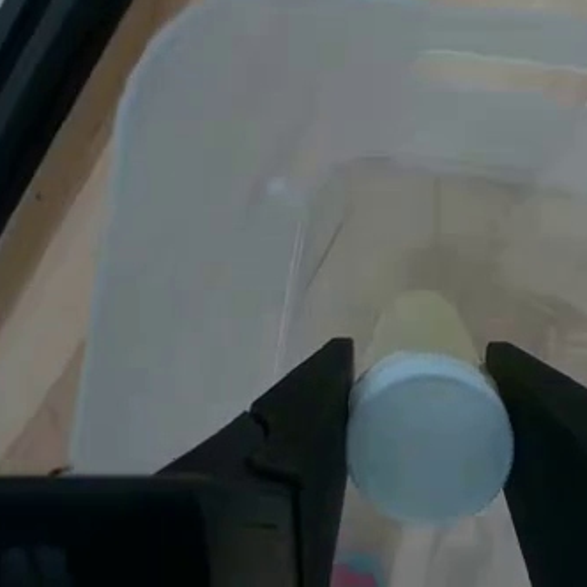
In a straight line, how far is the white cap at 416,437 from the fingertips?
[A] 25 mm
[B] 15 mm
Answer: A
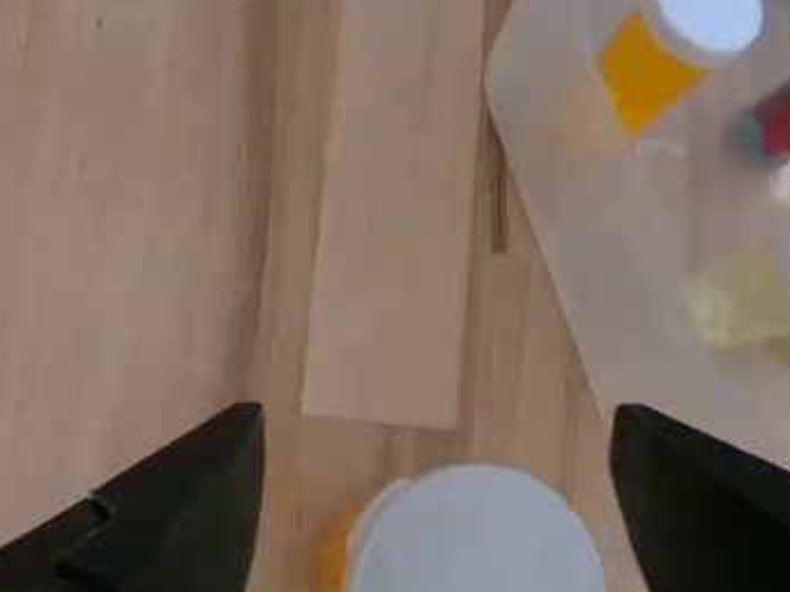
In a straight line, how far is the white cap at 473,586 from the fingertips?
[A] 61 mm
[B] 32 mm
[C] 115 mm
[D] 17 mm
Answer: B
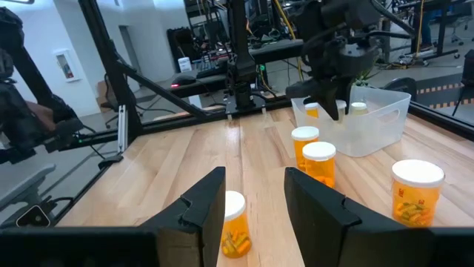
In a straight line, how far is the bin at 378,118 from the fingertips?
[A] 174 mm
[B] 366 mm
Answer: B
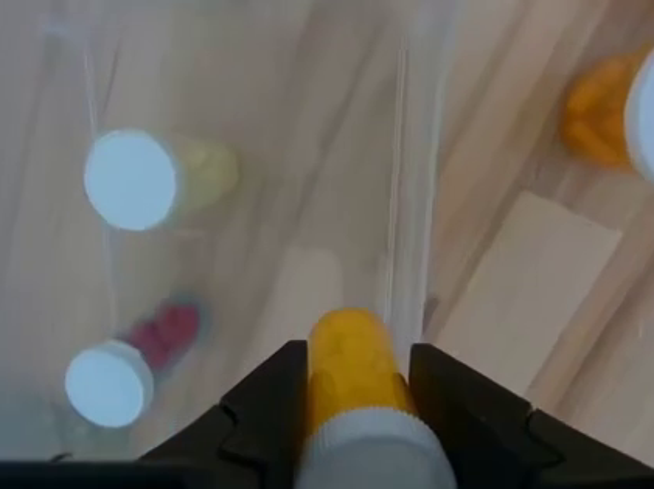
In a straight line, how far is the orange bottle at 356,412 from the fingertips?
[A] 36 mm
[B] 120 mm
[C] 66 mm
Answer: A
